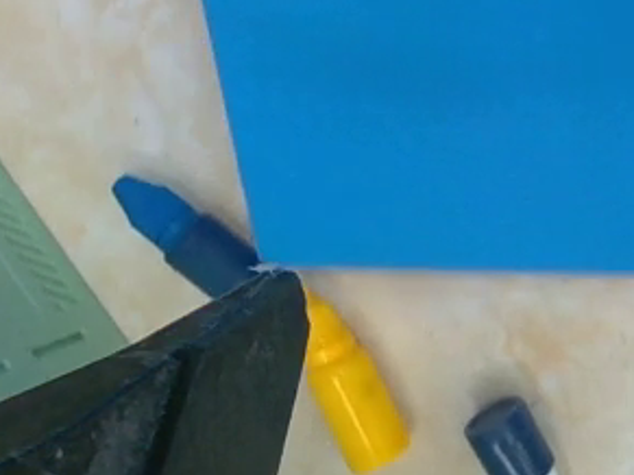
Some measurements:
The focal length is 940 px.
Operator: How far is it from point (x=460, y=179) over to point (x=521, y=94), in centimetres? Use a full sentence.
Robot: distance from point (x=460, y=179) to point (x=521, y=94) is roughly 3.1 centimetres
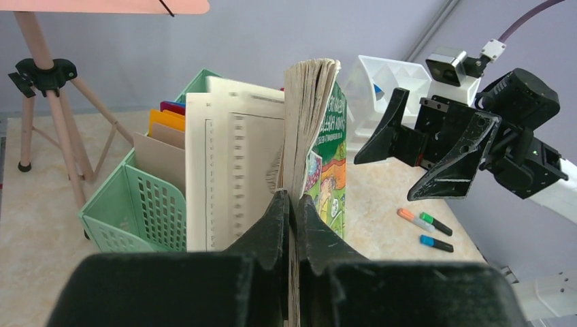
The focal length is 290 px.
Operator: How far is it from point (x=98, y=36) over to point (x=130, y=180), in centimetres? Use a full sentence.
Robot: distance from point (x=98, y=36) to point (x=130, y=180) is roughly 40.1 centimetres
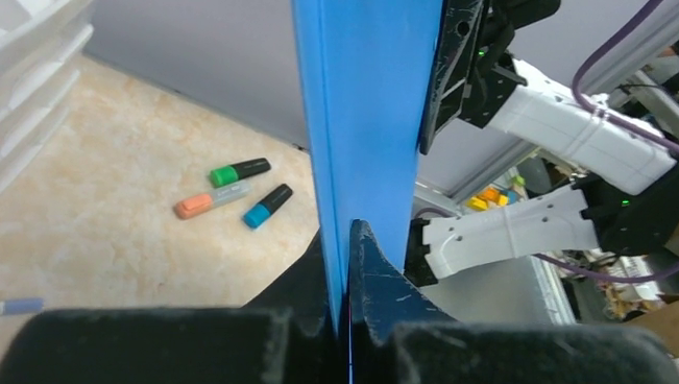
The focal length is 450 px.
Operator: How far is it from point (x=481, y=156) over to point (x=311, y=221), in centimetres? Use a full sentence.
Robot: distance from point (x=481, y=156) to point (x=311, y=221) is roughly 39.4 centimetres
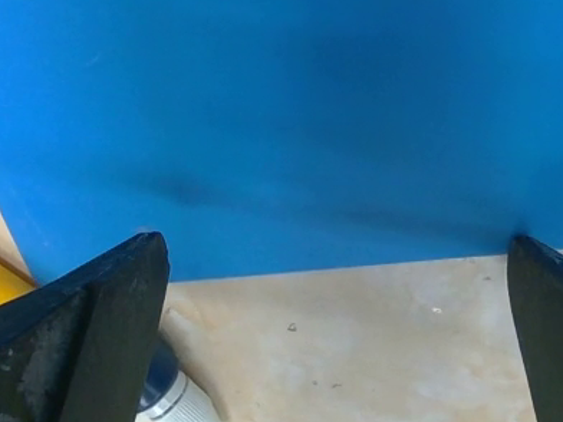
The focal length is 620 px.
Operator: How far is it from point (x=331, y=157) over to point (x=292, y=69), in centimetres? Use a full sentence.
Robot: distance from point (x=331, y=157) to point (x=292, y=69) is roughly 2.3 centimetres
